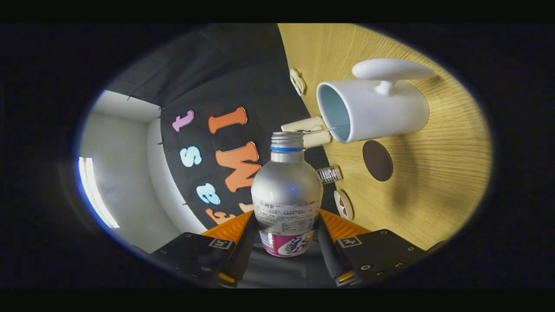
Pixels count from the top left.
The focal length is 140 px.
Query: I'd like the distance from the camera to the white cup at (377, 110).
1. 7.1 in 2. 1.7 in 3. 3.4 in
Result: 3
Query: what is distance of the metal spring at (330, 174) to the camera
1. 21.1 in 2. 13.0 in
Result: 1
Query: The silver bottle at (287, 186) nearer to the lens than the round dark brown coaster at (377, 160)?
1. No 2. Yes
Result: 2
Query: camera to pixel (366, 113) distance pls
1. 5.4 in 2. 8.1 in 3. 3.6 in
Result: 3
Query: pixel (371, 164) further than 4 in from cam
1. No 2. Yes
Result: 2
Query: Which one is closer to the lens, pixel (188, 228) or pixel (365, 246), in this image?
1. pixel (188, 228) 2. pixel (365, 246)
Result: 2
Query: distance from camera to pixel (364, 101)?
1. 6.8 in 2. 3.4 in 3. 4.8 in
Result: 2
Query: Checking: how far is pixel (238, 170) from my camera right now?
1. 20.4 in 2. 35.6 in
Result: 2
